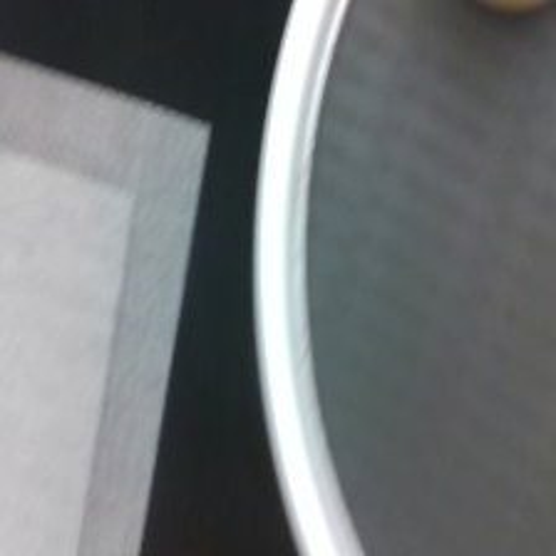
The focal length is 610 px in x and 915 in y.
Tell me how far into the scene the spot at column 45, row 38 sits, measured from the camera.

Approx. 16.6in.

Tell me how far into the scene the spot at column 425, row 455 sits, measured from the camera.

Approx. 8.7in.

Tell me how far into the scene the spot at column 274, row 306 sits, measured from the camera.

Approx. 8.5in.

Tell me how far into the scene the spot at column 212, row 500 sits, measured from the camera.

Approx. 15.7in.

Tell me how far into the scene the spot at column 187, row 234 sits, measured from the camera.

Approx. 16.0in.

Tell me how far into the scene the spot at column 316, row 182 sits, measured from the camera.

Approx. 8.8in.

